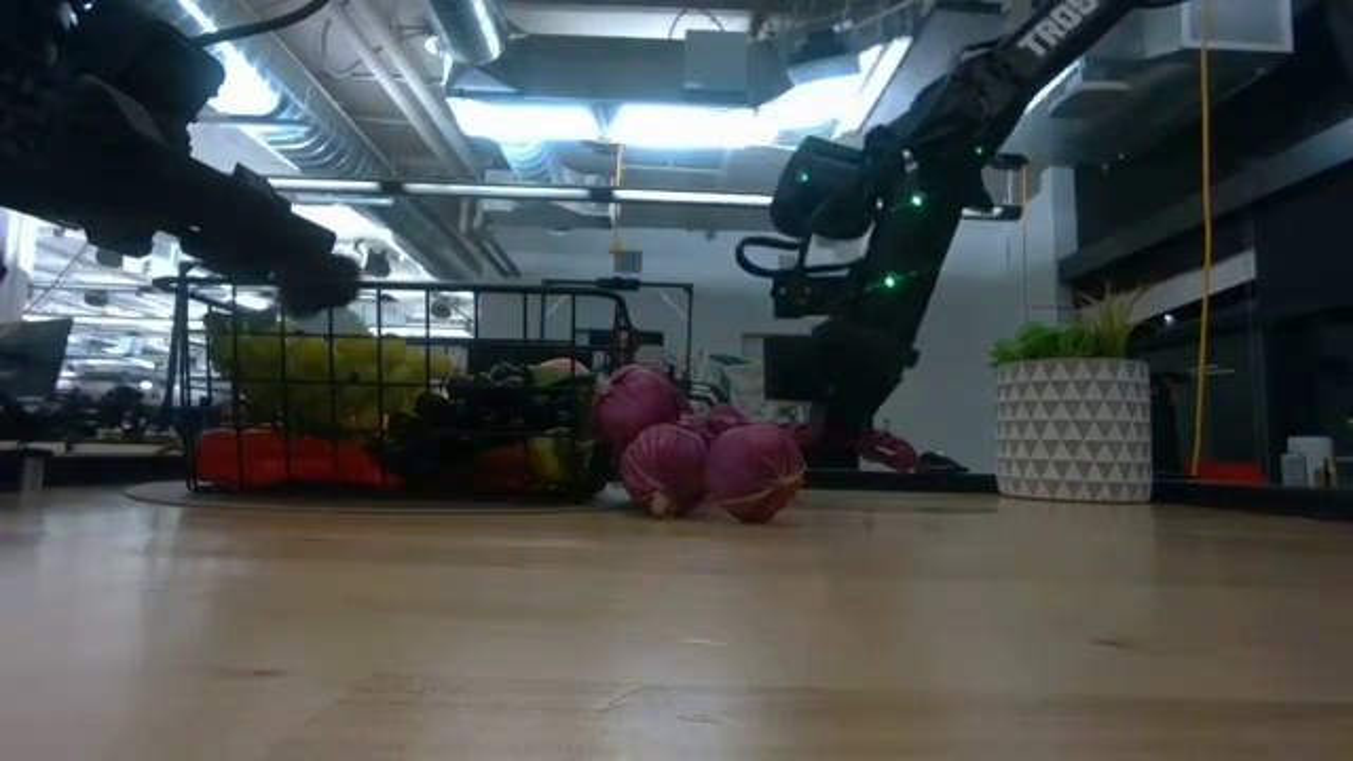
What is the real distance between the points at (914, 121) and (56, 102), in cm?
46.1
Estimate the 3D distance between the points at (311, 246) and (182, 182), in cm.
6.4
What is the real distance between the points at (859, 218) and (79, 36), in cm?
45.5
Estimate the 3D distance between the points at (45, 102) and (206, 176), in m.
0.061
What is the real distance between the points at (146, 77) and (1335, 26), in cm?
68.0
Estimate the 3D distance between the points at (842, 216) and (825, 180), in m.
0.029
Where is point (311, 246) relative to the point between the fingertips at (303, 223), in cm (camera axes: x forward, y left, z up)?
2.3, 0.8, -0.7
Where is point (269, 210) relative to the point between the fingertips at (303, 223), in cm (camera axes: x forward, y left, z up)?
-2.6, 0.1, 0.0
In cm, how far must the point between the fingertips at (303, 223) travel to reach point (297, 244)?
2.9
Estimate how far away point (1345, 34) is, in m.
0.424
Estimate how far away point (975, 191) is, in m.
0.473
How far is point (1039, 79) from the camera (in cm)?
47.9
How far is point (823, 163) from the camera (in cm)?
51.5
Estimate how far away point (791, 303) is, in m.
0.503
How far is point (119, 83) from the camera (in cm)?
32.4
